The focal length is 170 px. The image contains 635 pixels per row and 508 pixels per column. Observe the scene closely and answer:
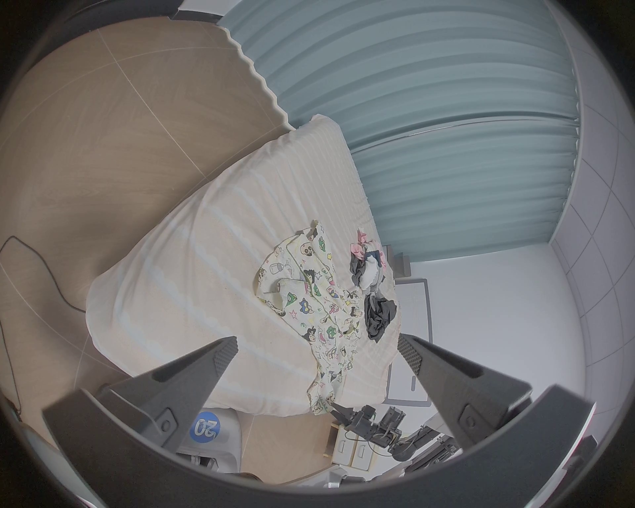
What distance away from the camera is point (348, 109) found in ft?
3.580

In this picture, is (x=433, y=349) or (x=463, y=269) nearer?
(x=433, y=349)

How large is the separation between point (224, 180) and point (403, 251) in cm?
231.0

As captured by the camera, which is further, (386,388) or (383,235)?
(383,235)

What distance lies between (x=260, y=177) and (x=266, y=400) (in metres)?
0.506

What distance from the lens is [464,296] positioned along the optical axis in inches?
62.94

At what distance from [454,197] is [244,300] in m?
1.969

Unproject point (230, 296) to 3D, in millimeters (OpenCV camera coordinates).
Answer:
(-149, 74, 270)

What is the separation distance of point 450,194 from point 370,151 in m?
0.917

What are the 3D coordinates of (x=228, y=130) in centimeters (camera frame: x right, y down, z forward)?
(-49.1, -67.7, 75.4)

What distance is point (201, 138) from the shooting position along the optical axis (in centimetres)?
62.2

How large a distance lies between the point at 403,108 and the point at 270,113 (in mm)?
1026

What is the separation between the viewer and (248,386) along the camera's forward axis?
25.4cm

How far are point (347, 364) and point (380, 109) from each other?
5.424ft

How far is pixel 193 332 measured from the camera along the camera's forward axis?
7.98 inches

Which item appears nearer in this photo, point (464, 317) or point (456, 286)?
point (464, 317)

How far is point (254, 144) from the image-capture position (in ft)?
3.044

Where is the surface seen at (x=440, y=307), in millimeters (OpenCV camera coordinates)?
(1438, 634, 1682)

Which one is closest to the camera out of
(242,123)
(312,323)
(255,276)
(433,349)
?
(433,349)

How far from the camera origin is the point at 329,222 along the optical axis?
673 millimetres

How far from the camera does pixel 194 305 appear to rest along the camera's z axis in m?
0.214

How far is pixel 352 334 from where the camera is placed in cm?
65.2

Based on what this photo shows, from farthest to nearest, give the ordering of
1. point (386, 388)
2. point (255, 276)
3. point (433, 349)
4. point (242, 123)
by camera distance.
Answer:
point (386, 388) > point (242, 123) > point (255, 276) > point (433, 349)
